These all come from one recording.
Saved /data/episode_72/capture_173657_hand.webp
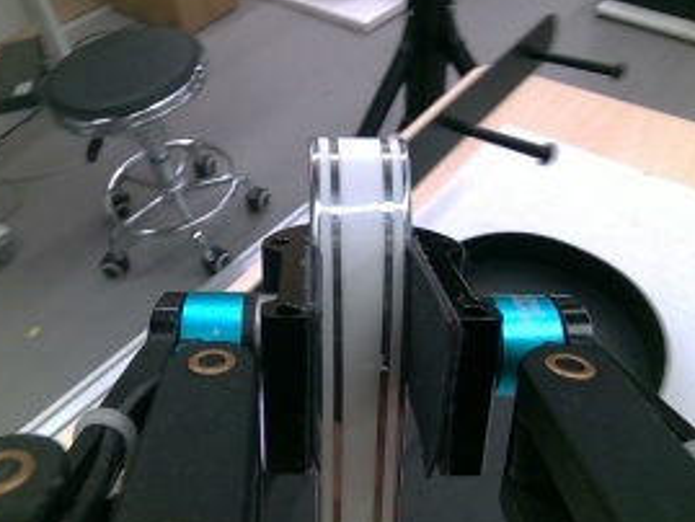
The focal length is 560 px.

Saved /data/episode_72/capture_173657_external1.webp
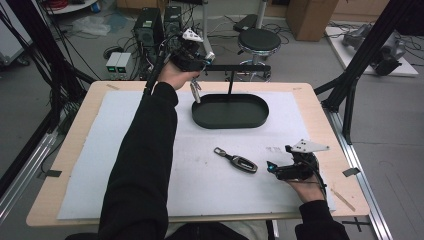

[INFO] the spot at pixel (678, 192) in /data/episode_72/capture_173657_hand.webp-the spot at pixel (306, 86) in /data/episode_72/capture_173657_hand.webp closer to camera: The spot at pixel (678, 192) in /data/episode_72/capture_173657_hand.webp.
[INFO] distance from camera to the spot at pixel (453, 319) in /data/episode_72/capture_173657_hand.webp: 2.9 inches.
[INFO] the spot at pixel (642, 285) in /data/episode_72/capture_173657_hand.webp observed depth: 15.8 inches.
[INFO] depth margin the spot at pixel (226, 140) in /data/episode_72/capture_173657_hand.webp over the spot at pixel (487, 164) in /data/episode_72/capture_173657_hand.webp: 42.7 inches.
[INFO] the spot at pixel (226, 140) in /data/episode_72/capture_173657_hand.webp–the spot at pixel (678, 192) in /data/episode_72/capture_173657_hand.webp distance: 51.5 inches.
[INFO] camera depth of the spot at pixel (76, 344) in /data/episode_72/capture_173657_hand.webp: 45.0 inches.
